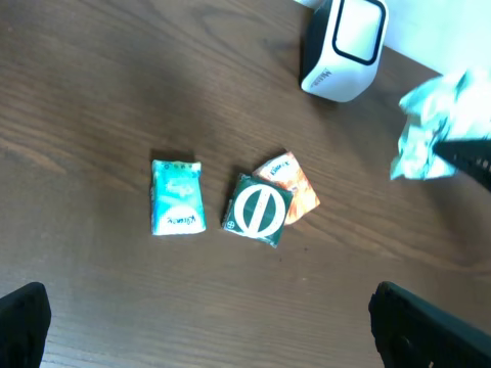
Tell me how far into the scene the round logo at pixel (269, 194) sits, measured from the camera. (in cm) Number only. 36
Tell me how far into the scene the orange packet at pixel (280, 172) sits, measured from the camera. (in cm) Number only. 39
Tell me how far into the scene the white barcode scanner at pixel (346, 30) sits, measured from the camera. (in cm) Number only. 42
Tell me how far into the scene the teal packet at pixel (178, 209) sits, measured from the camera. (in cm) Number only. 33
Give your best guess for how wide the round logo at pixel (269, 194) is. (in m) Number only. 0.06
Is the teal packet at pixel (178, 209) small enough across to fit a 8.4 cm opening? Yes.
